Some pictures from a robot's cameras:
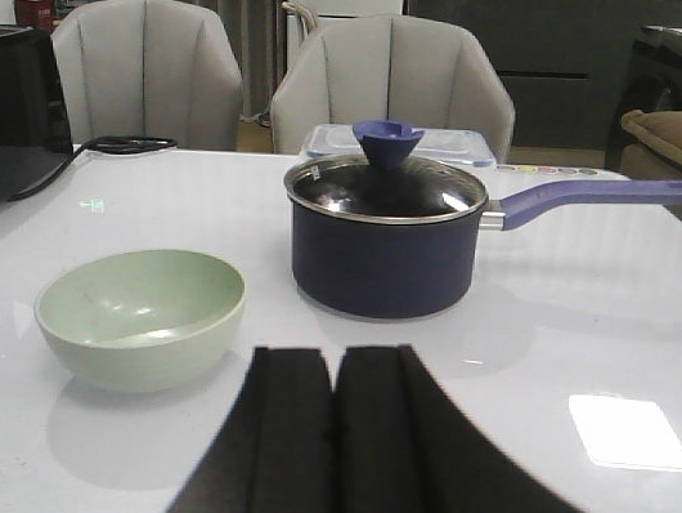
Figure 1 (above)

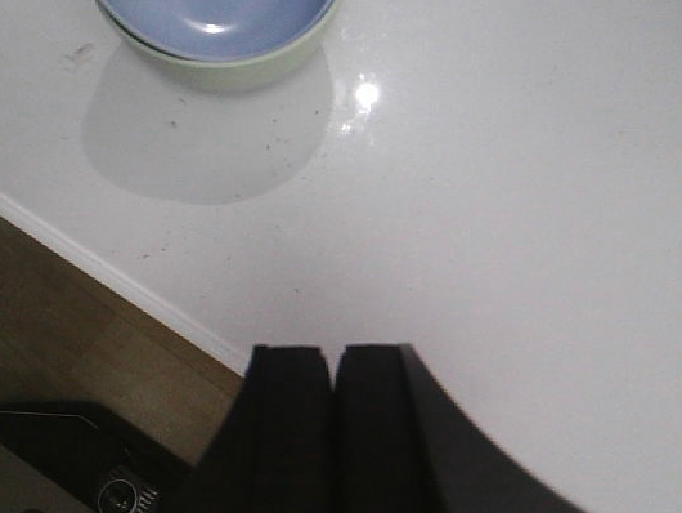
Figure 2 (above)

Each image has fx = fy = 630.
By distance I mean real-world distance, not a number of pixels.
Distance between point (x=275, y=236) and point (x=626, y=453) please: Point (x=275, y=236) and point (x=626, y=453) sit about 20.1cm from each other.
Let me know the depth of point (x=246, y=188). In this image, the depth of point (x=246, y=188) is roughly 34.4cm.
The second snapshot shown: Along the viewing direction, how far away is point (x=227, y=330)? The scene depth at point (x=227, y=330) is 31.9cm.
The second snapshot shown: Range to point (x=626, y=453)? Measured from the camera, point (x=626, y=453) is 31.3cm away.
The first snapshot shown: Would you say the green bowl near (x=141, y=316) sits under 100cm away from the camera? yes
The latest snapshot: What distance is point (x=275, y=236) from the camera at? The photo places point (x=275, y=236) at a depth of 33.6cm.
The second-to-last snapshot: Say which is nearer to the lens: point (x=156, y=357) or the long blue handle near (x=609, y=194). When point (x=156, y=357) and the long blue handle near (x=609, y=194) are compared by distance to the camera, the closer is point (x=156, y=357).
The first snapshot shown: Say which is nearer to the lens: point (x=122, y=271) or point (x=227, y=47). Looking at point (x=122, y=271) and point (x=227, y=47), the camera sits closer to point (x=122, y=271).
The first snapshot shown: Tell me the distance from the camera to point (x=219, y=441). The depth of point (x=219, y=441) is 8.7cm.
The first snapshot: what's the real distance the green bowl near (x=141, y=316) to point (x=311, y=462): From the green bowl near (x=141, y=316) to point (x=311, y=462) it is 43.0cm.
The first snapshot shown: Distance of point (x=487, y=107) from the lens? From the lens, point (x=487, y=107) is about 125.8cm away.
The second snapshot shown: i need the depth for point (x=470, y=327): Point (x=470, y=327) lies at roughly 32.7cm from the camera.
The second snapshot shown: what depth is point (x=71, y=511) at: The camera sees point (x=71, y=511) at a depth of 78.6cm.
